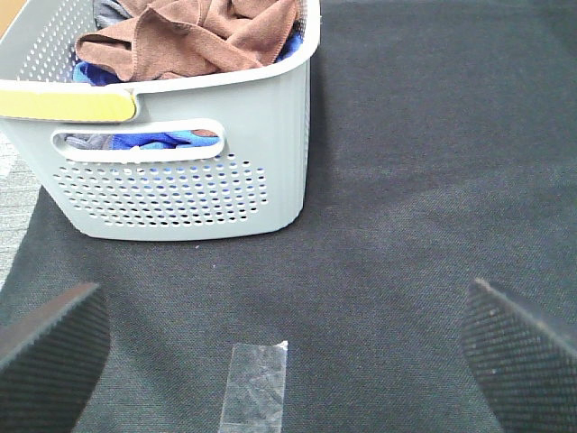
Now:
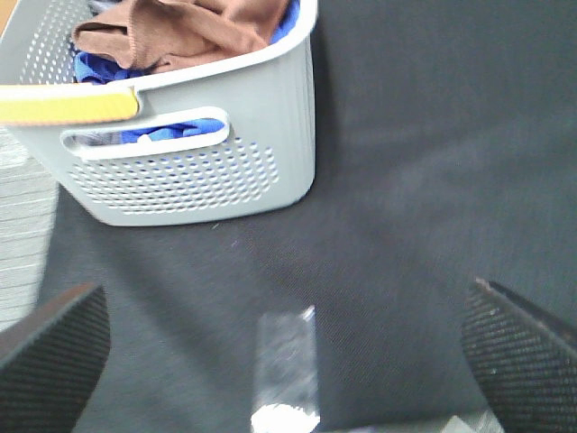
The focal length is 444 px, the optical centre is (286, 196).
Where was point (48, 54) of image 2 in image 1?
[48, 59]
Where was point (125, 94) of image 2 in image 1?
[123, 96]
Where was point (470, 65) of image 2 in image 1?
[461, 114]
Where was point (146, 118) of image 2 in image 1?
[141, 124]
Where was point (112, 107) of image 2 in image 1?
[107, 108]
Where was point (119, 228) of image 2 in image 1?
[97, 240]
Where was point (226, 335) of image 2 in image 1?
[196, 360]
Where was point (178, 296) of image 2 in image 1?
[150, 315]
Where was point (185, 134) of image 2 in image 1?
[178, 147]
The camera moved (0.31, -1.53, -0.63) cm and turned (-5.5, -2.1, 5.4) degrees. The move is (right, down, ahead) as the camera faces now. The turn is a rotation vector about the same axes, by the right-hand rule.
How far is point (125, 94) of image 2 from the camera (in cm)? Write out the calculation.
In image 1: (123, 96)
Lens distortion: small
Without the rotation = (123, 96) rotated by (5.5, 2.1, -5.4) degrees = (127, 67)
Disparity in y = 67 - 94 = -27 px
Pixels from centre = 67 - 196 = -129 px
Depth = (focal length * move down - pixels from centre * move ahead) / disparity = (444 * (-1.53) - (-129) * (-0.63)) / (-27) = (-679.32 - 81.27) / (-27) = -760.59 / (-27) = 28.2 cm
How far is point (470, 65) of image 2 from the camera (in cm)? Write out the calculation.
In image 1: (461, 114)
Lens distortion: small
Without the rotation = (461, 114) rotated by (5.5, 2.1, -5.4) degrees = (474, 50)
Disparity in y = 50 - 65 = -15 px
Pixels from centre = 50 - 196 = -146 px
Depth = (focal length * move down - pixels from centre * move ahead) / disparity = (444 * (-1.53) - (-146) * (-0.63)) / (-15) = (-679.32 - 91.98) / (-15) = -771.3 / (-15) = 51.4 cm
